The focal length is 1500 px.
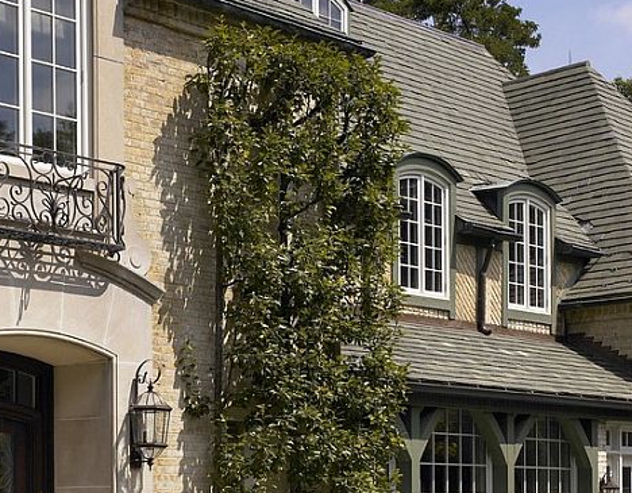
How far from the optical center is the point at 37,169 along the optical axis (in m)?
13.8

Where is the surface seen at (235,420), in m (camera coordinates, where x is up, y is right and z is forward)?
(-1.80, -0.83, 15.46)

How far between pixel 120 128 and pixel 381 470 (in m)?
4.74

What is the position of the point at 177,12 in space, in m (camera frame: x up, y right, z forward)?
(2.41, -1.43, 15.57)

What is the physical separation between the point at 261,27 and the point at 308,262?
2.62 m

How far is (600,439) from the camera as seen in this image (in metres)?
22.0

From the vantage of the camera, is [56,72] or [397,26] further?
[397,26]

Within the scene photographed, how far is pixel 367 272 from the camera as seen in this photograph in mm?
16507

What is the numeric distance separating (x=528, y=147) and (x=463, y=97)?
5.55 ft

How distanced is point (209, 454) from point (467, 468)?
5611 millimetres

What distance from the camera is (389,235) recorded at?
16861mm

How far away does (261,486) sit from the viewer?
49.8 feet

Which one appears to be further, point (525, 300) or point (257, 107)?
point (525, 300)

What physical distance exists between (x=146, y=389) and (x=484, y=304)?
8287 mm

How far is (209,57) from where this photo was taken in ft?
51.7

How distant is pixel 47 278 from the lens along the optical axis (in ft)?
44.8

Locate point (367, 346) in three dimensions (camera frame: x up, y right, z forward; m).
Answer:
(-1.09, 0.57, 16.42)

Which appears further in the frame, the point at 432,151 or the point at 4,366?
the point at 432,151

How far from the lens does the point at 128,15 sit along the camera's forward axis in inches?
591

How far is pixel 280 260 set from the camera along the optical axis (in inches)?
615

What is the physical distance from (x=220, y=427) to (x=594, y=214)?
11303 mm
